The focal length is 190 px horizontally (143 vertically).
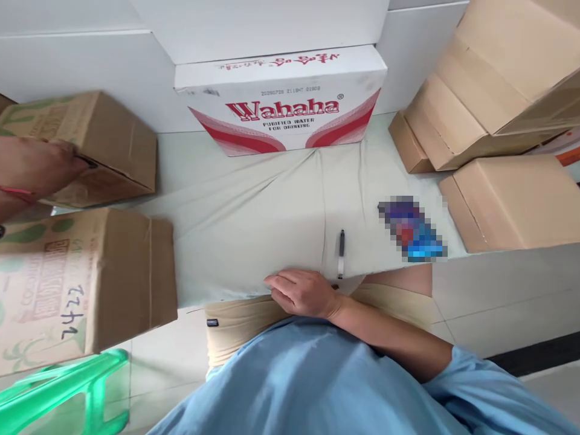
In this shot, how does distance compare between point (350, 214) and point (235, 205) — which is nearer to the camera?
point (350, 214)

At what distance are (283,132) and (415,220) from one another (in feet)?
1.22

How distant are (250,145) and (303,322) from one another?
501 mm

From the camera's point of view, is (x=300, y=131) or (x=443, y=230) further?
(x=300, y=131)

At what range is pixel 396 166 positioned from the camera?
0.42m

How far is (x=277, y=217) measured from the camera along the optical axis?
404 millimetres

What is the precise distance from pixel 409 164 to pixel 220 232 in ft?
1.49

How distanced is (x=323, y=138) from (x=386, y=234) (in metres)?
0.33

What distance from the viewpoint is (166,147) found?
523 mm

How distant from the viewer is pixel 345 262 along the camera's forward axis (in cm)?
35.3

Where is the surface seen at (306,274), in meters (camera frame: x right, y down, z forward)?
(0.029, 0.126, 0.319)

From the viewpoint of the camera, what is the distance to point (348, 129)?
0.42m

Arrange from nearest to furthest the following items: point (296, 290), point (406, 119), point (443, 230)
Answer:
point (296, 290)
point (443, 230)
point (406, 119)

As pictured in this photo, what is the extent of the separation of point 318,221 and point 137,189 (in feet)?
1.16

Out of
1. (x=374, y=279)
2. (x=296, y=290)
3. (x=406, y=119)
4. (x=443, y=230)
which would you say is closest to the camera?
(x=296, y=290)

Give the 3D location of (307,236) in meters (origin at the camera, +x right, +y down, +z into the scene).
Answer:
(0.038, 0.051, 0.384)

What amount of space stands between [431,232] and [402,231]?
5.5cm

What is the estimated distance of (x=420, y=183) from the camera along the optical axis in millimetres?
395

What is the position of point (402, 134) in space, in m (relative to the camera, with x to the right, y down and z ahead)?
(0.260, -0.254, 0.407)

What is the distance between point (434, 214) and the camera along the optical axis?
351 millimetres

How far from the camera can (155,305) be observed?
1.058ft

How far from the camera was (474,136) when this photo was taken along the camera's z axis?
244 mm

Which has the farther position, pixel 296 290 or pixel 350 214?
pixel 350 214
